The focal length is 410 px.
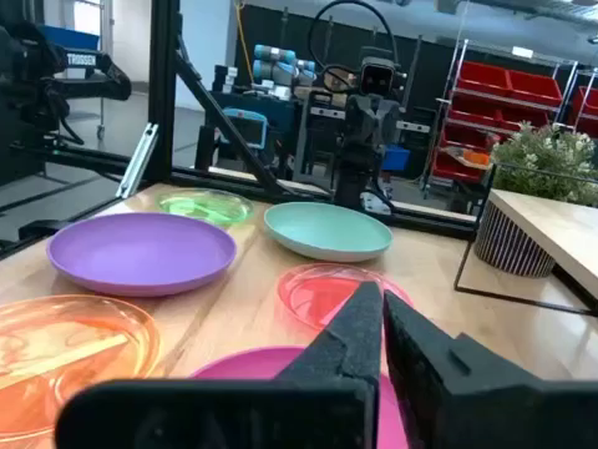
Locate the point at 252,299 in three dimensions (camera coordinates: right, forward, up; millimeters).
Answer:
(-49, 444, -81)

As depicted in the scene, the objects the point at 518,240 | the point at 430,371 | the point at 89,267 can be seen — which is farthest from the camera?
the point at 518,240

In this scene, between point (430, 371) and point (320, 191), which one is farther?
point (320, 191)

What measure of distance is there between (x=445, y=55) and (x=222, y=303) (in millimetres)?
4511

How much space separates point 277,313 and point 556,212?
0.318 m

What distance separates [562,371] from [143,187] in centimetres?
68.7

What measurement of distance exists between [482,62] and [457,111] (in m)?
0.607

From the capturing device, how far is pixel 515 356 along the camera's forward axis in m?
0.403

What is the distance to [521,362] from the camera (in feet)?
1.298

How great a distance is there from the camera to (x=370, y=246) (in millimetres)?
591

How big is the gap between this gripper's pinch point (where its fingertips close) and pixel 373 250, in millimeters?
442

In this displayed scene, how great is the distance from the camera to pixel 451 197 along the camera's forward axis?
341.8 centimetres

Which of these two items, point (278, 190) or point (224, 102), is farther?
point (224, 102)

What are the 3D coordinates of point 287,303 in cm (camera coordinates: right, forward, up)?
(-1.1, 43.2, -8.4)

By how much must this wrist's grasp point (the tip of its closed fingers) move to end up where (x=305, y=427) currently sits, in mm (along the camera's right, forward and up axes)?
(-21, -71, 1)

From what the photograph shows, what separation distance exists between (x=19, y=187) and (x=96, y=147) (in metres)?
2.732

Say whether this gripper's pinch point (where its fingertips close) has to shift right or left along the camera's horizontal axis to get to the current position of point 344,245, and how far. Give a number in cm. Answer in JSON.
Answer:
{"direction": "right", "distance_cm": 4.8}

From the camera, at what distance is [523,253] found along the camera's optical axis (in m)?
0.595

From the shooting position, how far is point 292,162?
2.931 meters

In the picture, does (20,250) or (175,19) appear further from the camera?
(175,19)

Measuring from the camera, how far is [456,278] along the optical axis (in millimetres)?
553

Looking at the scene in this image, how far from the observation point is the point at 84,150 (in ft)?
2.727

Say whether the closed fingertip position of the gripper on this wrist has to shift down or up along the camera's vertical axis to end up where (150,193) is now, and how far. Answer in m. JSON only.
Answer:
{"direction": "up", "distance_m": 0.071}

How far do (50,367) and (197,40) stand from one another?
4.484 metres

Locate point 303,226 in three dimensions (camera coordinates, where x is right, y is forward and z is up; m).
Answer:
(0.009, 0.646, -0.003)

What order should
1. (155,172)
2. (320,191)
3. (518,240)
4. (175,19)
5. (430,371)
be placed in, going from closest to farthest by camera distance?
1. (430,371)
2. (518,240)
3. (175,19)
4. (155,172)
5. (320,191)

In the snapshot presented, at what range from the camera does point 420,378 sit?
6.8cm
